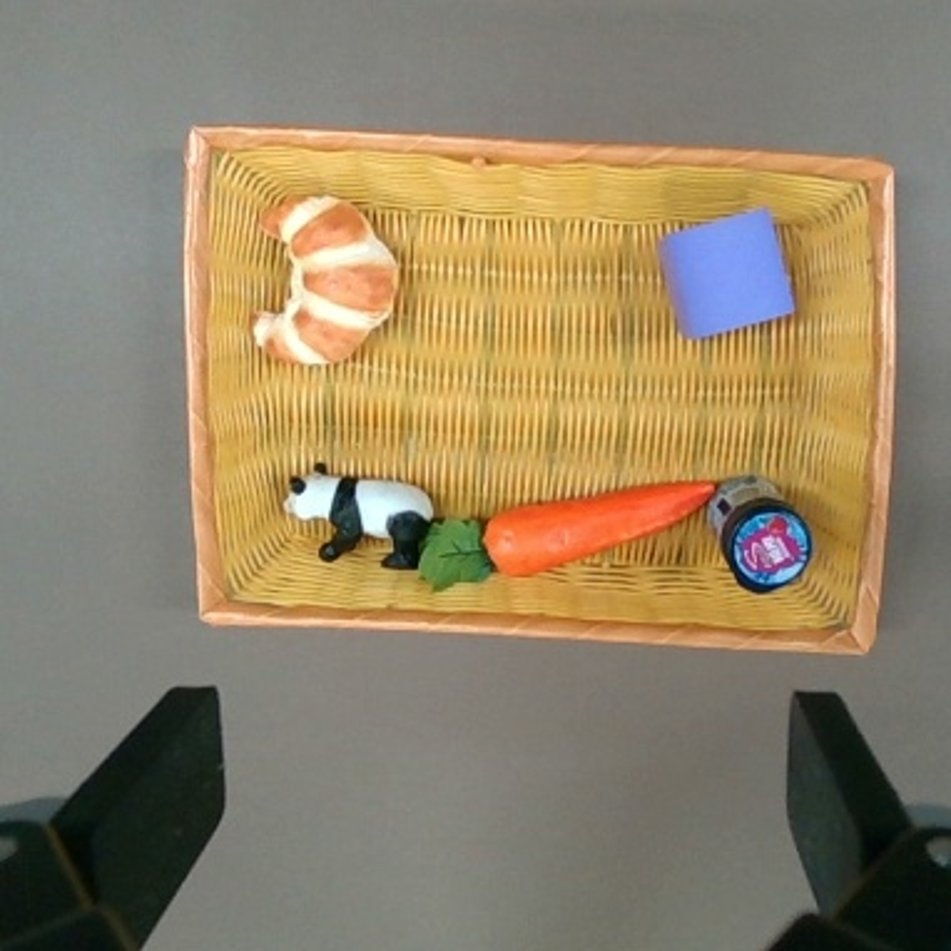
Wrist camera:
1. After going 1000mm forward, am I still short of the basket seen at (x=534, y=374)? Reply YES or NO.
NO
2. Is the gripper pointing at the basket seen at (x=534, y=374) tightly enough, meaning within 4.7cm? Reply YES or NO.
YES
